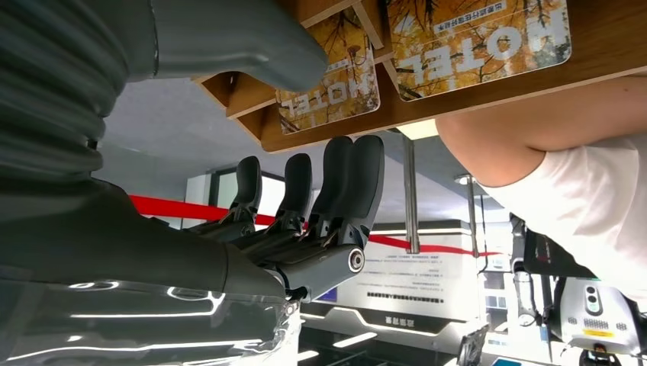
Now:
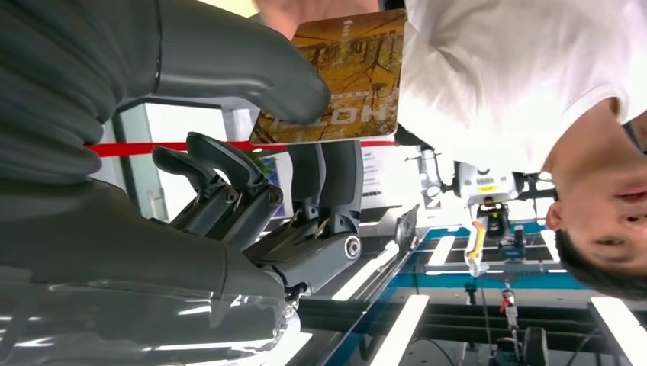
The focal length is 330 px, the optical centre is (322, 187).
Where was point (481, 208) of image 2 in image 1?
[587, 355]
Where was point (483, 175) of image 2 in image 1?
[593, 316]
